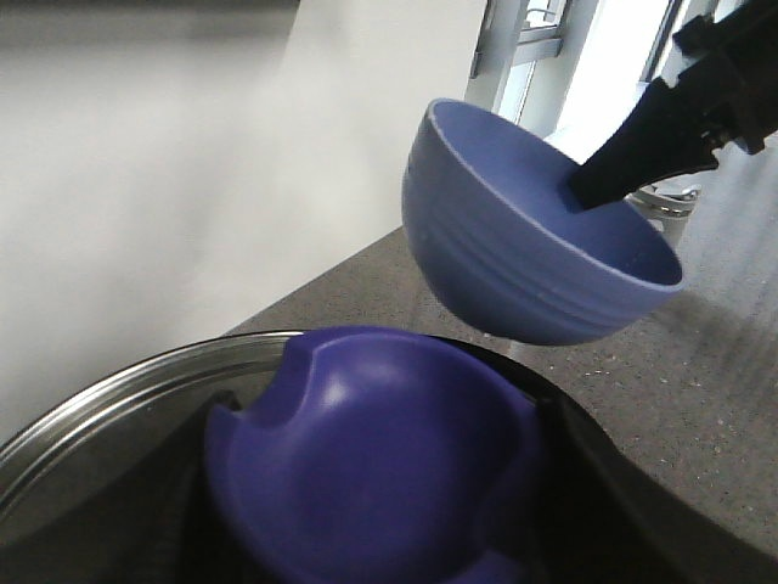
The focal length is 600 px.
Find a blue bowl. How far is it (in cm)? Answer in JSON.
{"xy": [533, 268], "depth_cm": 23.6}
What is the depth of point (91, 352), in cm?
41.1
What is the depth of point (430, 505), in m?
0.10
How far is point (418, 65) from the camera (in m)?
0.64
